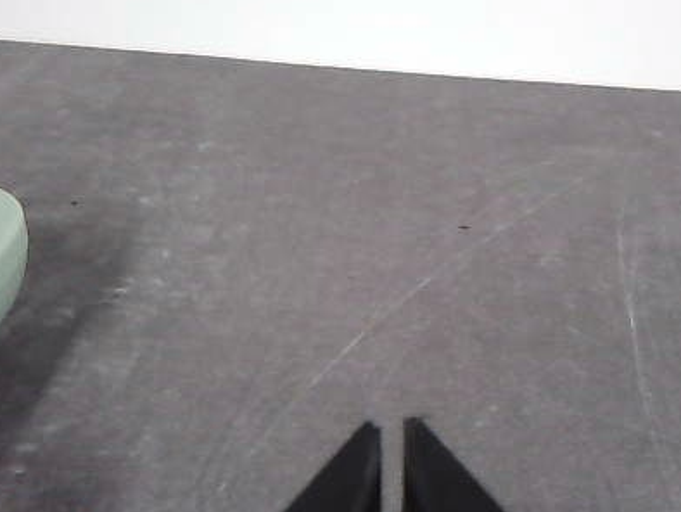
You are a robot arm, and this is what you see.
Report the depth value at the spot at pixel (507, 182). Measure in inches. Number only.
20.6
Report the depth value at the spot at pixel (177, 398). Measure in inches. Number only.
12.7
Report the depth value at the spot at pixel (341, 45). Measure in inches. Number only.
27.7
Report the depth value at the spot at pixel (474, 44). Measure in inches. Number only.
27.3
